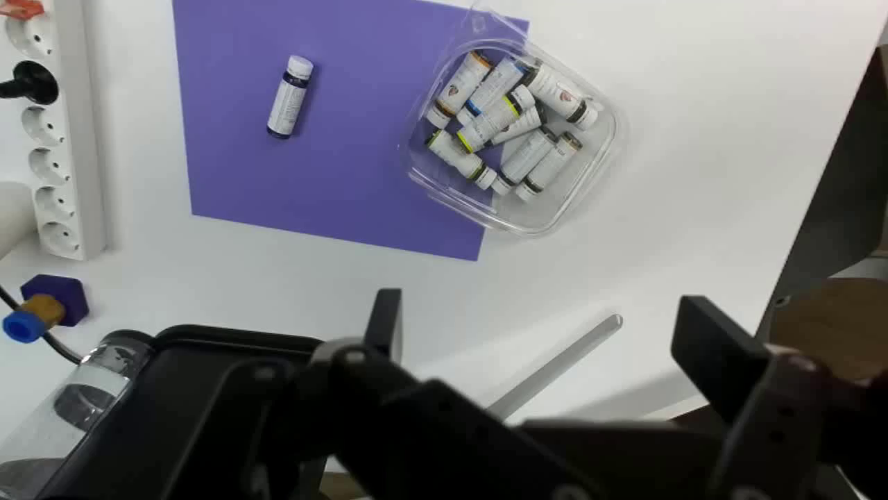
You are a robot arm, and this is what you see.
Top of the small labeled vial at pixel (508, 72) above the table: 3.2 centimeters
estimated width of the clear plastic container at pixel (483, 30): 19.9 centimeters
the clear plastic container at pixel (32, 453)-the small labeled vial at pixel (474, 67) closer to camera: The small labeled vial
